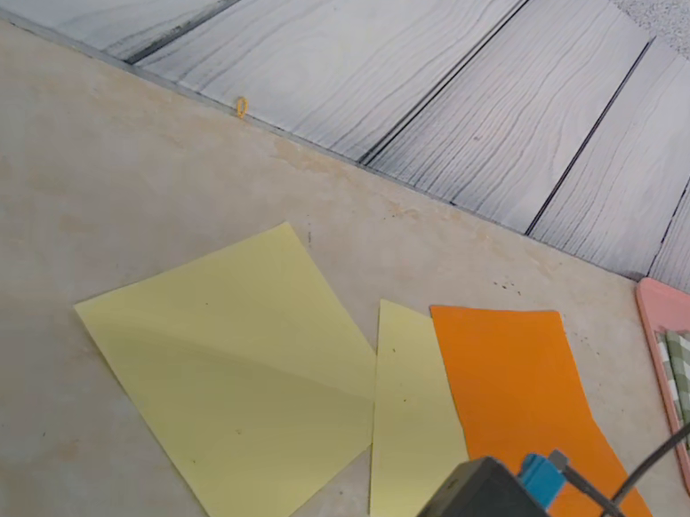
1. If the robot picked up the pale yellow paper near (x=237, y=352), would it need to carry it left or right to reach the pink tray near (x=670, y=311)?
right
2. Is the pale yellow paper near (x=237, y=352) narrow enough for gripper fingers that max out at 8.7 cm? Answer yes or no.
no
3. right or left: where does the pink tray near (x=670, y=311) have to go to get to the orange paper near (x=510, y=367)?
left
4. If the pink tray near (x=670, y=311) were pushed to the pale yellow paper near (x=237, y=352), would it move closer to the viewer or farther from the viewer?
closer
